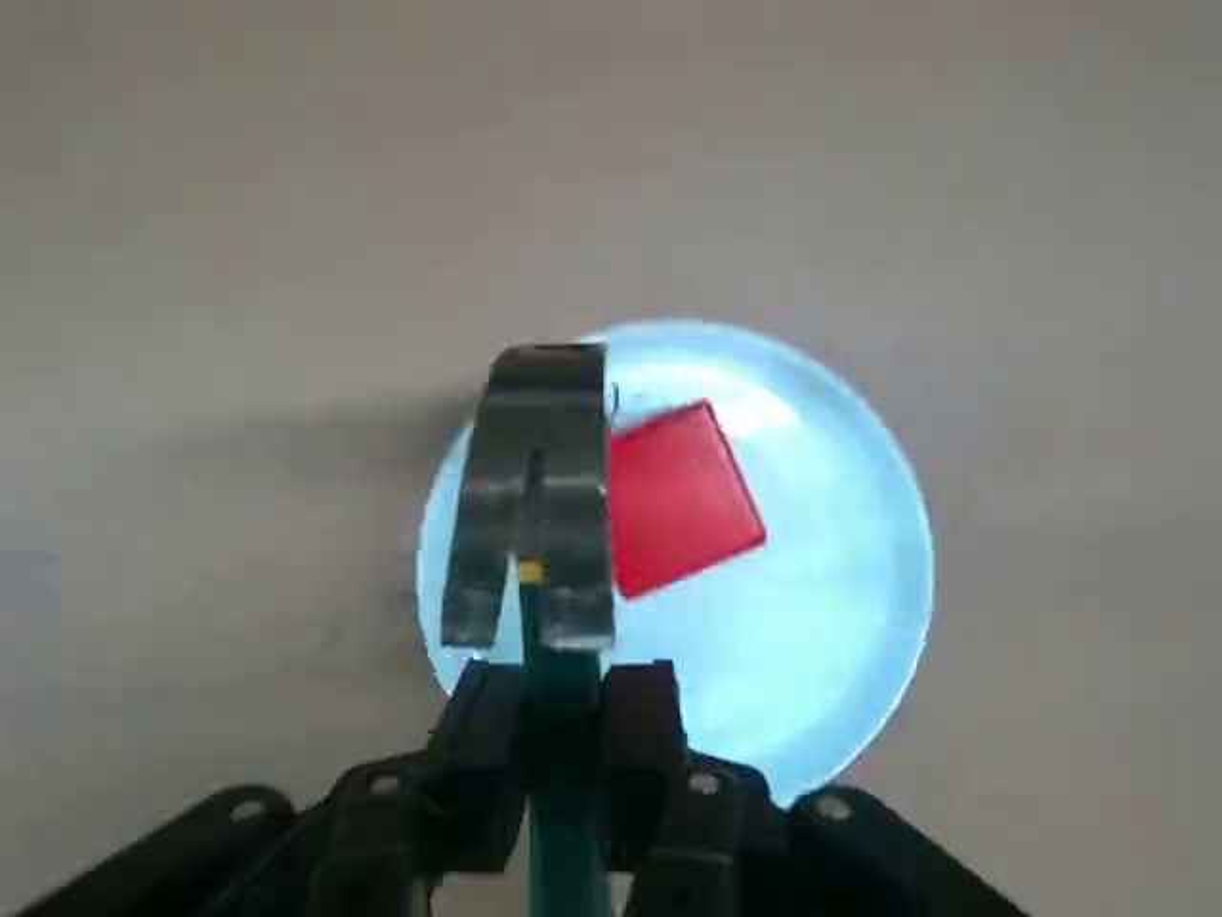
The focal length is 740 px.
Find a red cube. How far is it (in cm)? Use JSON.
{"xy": [678, 497], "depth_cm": 22.8}
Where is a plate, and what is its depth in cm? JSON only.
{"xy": [839, 631], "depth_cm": 27.8}
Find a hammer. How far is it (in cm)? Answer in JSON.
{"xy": [535, 516], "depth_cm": 11.3}
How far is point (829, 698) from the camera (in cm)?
27.8
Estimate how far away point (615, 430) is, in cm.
26.4
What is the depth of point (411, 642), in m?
0.28
